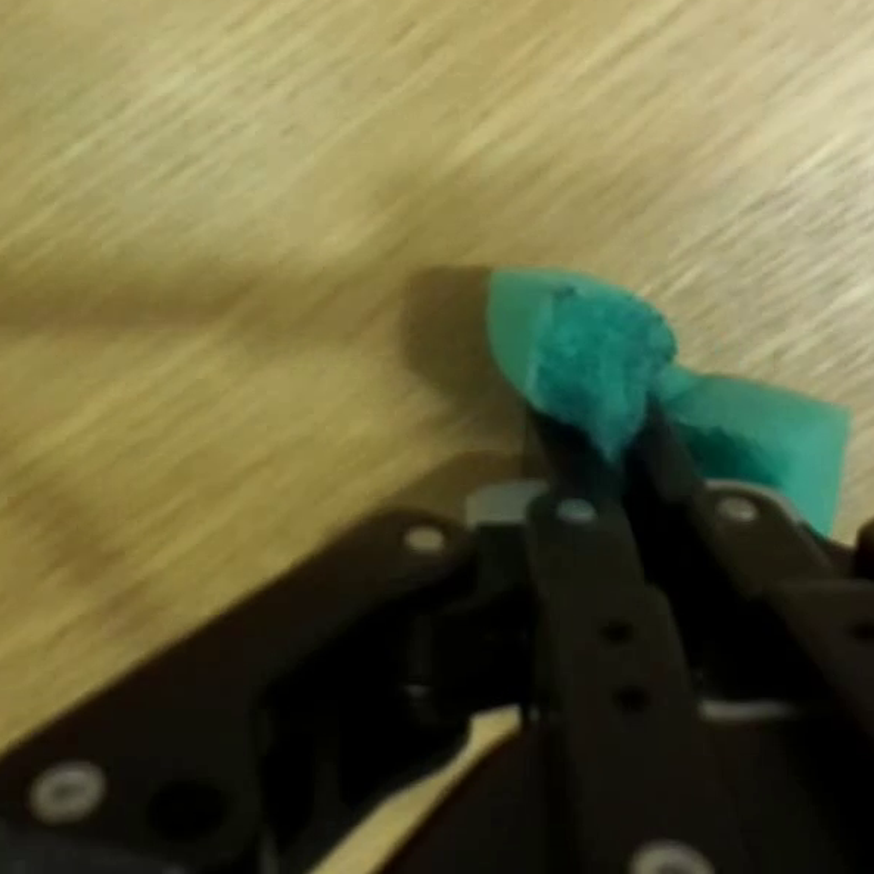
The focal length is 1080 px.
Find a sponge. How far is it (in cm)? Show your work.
Pixel: (584, 345)
Endpoints: (488, 304), (838, 495)
Size in pixels = √((838 - 488)² + (495 - 304)²) = 399 px
Actual size ≈ 5.9 cm
Depth = focal length × actual size / size in pixels = 1080 × 5.9 / 399 = 16.0 cm
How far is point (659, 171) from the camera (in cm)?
17.1
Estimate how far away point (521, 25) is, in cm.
16.8
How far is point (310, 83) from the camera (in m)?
0.17
